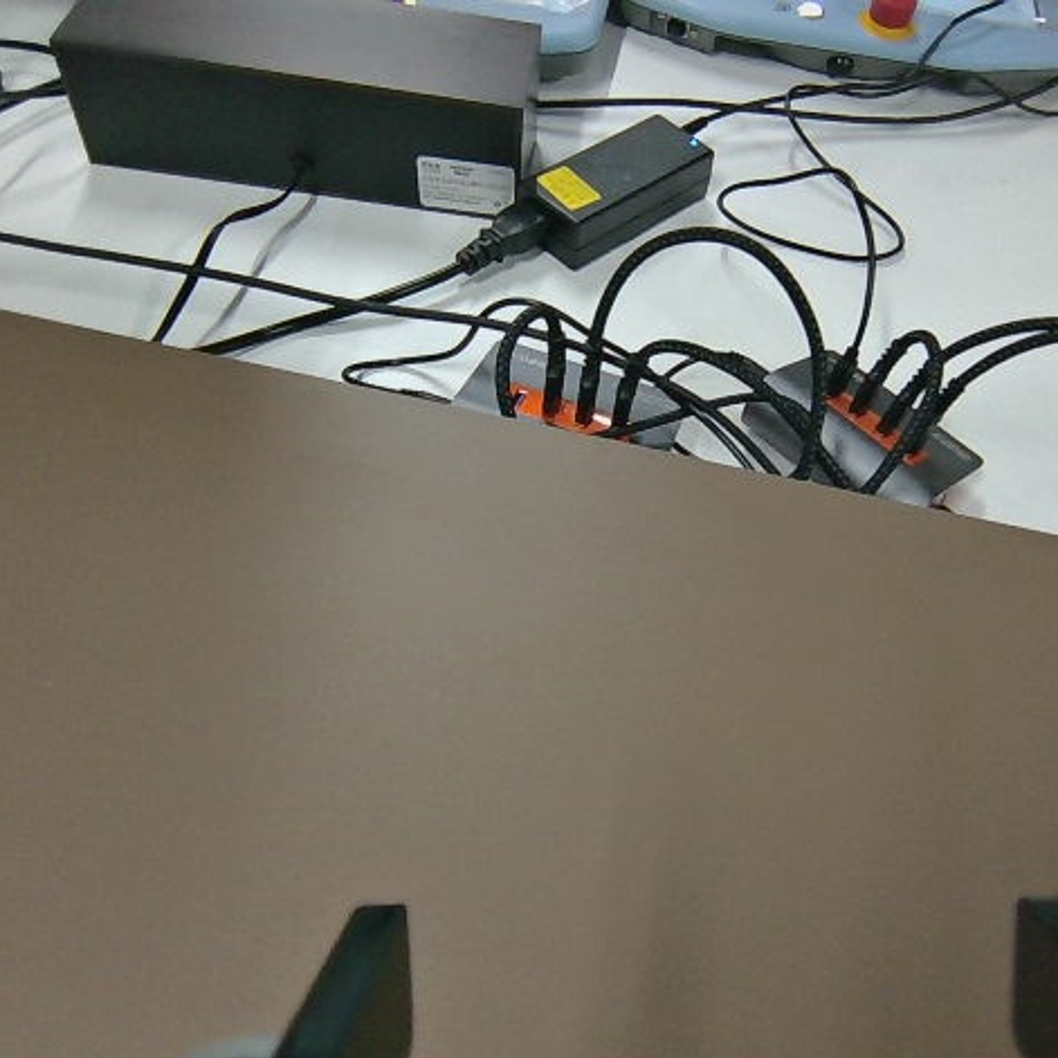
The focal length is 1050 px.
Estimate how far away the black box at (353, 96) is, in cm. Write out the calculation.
True size ≈ 21.8 cm
Edge pixels: (58, 58), (533, 120)
Apparent size = √((533 - 58)² + (120 - 58)²) = 479 px
Depth = focal length · true size / apparent size = 1050 · 21.8 / 479 = 47.8 cm
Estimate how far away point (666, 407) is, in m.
0.445
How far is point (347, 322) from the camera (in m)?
0.487
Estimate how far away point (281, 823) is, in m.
0.281
